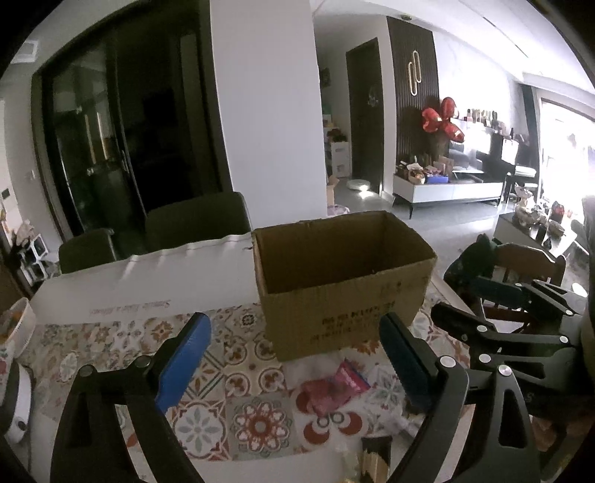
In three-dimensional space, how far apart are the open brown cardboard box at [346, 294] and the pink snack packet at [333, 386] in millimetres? 128 mm
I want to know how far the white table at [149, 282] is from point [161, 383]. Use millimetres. 555 mm
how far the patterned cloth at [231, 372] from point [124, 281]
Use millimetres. 456 mm
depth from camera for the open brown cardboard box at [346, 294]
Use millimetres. 247 mm
